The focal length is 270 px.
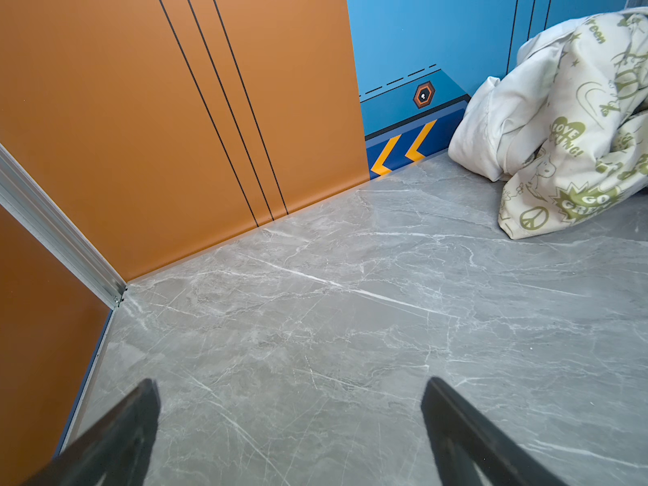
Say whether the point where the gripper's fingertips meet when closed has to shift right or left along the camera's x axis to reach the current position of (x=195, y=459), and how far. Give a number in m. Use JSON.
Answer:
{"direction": "left", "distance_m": 0.128}

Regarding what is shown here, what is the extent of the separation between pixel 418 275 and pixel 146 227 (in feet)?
1.692

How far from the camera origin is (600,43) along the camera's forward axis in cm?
36.3

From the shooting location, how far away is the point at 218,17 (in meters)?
0.398

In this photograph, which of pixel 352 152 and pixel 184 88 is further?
pixel 352 152

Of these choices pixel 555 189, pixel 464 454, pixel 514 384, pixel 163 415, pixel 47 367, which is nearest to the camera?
pixel 464 454

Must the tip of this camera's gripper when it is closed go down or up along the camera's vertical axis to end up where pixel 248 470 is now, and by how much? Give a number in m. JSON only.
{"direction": "down", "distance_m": 0.162}

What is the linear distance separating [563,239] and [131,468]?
481 millimetres

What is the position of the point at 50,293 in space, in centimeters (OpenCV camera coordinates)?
(-46.8, 8.2, 41.8)

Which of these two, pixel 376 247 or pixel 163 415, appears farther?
pixel 376 247

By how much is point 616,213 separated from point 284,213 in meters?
0.518

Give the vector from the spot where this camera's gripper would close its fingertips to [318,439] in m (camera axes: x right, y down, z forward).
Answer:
(0.004, 0.134, 0.182)

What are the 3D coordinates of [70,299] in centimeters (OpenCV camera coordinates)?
(-46.8, 9.8, 45.5)

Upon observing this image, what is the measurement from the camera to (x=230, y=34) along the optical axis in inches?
16.26

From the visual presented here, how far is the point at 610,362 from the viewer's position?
28.1cm

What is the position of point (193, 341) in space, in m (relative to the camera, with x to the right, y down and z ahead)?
(-0.198, 0.138, 0.394)

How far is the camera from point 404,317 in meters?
0.354

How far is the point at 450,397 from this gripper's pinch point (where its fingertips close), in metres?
0.050

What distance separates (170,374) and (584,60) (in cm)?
63.4

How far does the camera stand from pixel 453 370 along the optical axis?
0.983 ft

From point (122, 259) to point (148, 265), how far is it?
51mm

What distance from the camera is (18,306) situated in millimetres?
360

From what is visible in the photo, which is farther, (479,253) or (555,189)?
(479,253)

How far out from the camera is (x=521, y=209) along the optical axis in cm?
40.0

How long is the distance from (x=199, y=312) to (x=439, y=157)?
551mm

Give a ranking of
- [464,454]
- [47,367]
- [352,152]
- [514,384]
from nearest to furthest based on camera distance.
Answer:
[464,454], [514,384], [47,367], [352,152]

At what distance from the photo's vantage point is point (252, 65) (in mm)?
445
